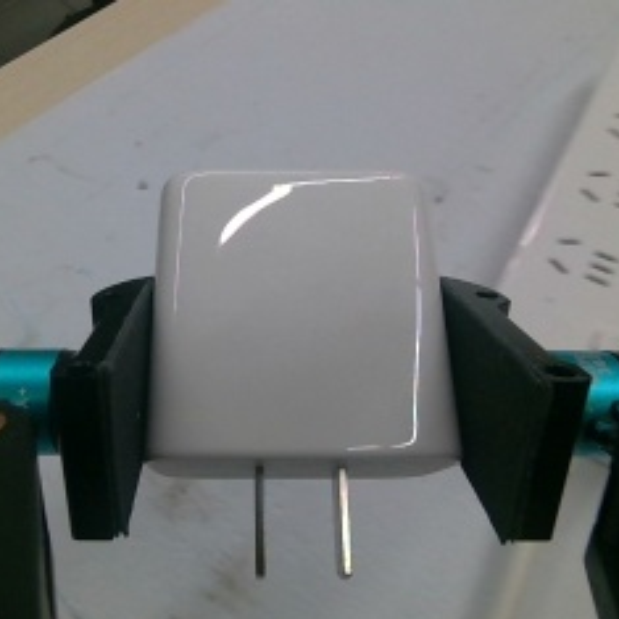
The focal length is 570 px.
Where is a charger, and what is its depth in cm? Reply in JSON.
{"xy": [301, 375], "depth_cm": 9.1}
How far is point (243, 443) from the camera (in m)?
0.089
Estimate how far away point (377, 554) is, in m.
0.199
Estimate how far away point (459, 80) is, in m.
0.324
